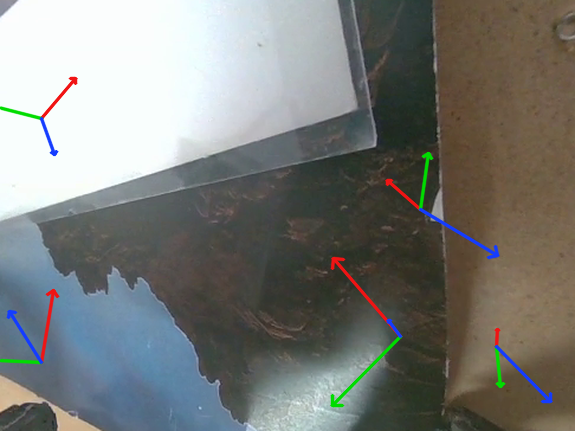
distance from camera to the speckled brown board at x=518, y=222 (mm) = 77
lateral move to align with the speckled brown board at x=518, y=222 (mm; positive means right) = +46
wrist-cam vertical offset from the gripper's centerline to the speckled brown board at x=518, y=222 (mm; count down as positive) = -45
